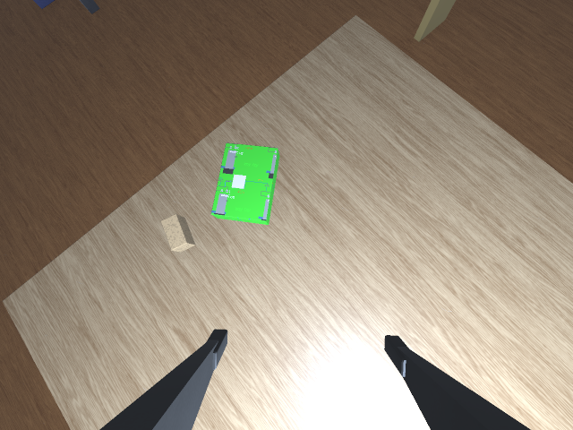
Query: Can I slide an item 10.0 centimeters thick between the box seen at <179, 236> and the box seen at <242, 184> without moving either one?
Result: nope
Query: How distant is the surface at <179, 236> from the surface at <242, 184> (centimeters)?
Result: 14.9 centimeters
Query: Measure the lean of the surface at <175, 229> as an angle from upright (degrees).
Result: 90 deg
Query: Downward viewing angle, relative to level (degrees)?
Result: 77 deg
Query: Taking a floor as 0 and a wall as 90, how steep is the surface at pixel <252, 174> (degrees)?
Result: 0 deg
